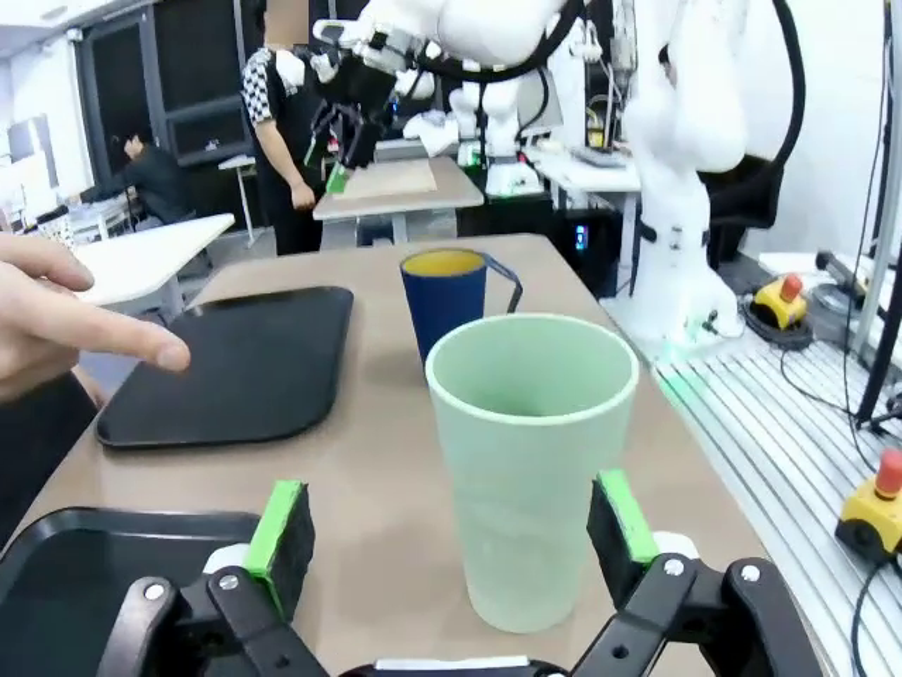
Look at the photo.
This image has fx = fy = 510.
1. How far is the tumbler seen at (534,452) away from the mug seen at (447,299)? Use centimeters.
26.6 centimeters
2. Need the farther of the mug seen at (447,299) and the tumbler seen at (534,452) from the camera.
the mug
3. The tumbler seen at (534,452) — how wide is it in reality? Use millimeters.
71 millimeters
